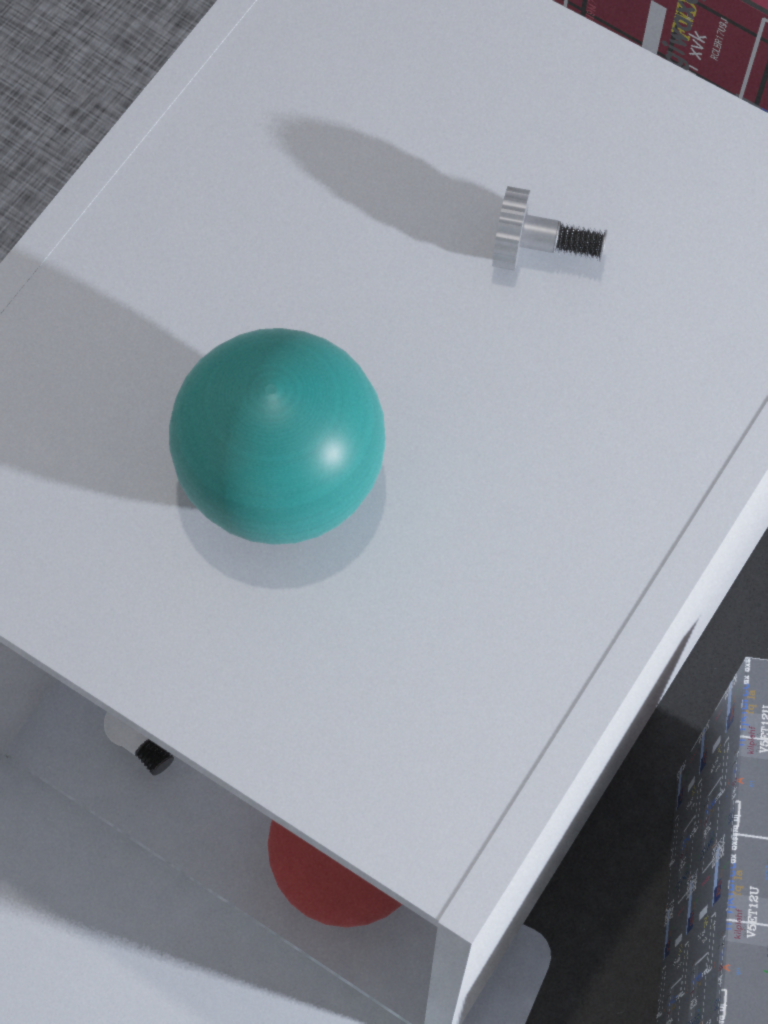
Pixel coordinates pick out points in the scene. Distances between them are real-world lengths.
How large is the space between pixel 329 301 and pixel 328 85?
92 millimetres

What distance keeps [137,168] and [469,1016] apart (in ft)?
1.430

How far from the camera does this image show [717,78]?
3.085 ft

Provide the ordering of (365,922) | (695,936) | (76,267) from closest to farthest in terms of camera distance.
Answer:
(76,267), (695,936), (365,922)

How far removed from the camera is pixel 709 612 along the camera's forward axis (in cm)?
88.9

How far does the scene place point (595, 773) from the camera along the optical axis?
0.718 m

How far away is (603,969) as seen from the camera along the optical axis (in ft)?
2.928

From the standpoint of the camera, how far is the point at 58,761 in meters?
0.918

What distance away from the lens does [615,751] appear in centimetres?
77.7

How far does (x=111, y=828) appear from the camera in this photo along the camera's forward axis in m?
0.918

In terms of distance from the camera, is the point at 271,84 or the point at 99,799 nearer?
the point at 271,84

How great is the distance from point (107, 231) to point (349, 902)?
331 millimetres

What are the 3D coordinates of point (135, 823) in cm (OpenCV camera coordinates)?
(-12.1, 15.1, 90.6)

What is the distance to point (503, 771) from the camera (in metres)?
0.602

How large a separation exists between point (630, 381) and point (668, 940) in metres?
0.336

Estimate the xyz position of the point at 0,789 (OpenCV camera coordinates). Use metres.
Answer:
(-0.190, 0.138, 0.926)

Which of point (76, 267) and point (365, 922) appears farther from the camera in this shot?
point (365, 922)

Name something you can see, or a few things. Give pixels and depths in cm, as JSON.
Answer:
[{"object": "ball", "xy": [277, 436], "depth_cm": 57.3}]
